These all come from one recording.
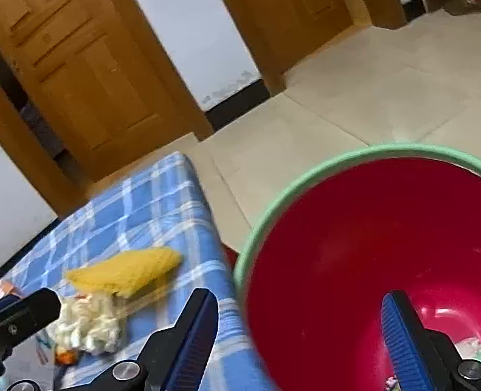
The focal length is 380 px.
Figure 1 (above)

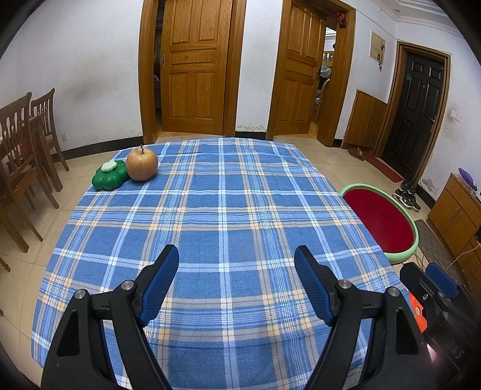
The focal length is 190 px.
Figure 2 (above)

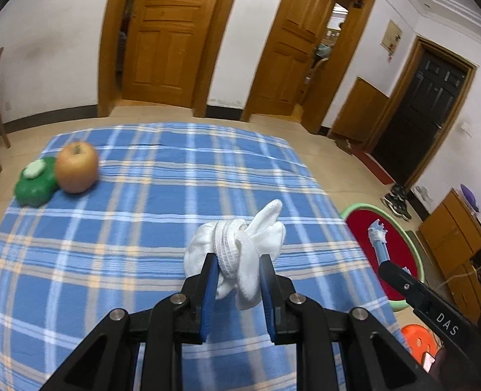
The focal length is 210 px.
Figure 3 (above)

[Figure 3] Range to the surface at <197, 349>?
about 0.14 metres
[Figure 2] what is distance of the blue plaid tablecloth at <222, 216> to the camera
about 0.28 metres
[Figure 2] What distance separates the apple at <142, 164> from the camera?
about 0.31 metres
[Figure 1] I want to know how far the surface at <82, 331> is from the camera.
about 0.27 metres
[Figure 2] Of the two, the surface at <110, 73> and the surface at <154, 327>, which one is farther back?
the surface at <110, 73>
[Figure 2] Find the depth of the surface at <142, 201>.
about 0.29 metres
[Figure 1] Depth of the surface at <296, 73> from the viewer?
about 2.06 metres
